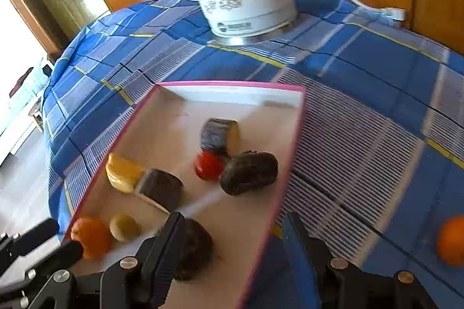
Query: After swapping the positions of the small tan round fruit at (123, 226) and the dark brown fruit at (250, 170) in an editor, which side of the dark brown fruit at (250, 170) is the small tan round fruit at (123, 226) on, right or left?
Result: right
Query: Would you be wrong to say the round orange at (89, 231) is in neither the centre nor the right of the picture?
Result: no
Query: Moving a pointer leftward across the image, is the dark brown fruit at (250, 170) reached after the small tan round fruit at (123, 226)?
Result: no
Query: The round orange at (89, 231) would vanish from the frame earliest under a pan in which direction, left or right?
Result: right
